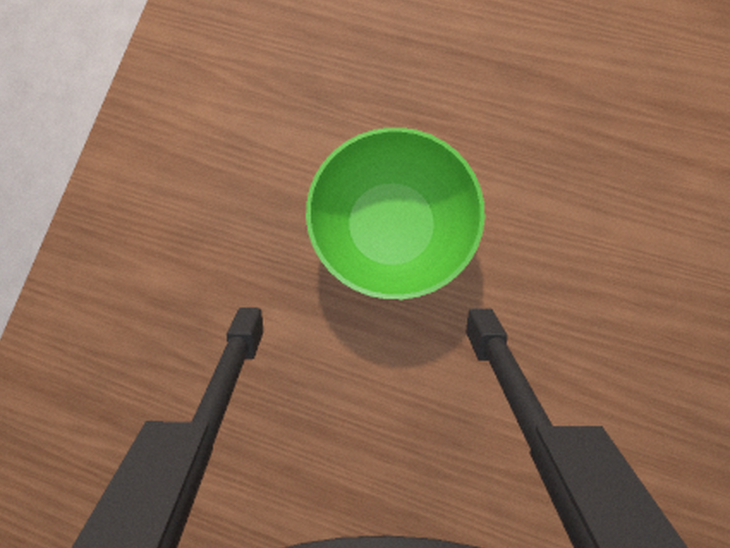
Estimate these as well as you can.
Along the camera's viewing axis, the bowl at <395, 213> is 30.3 cm out.
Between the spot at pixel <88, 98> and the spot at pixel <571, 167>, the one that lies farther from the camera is the spot at pixel <88, 98>.
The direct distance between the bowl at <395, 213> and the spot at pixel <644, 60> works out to 22.7 cm.
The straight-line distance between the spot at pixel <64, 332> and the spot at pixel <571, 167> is 40.0 cm.
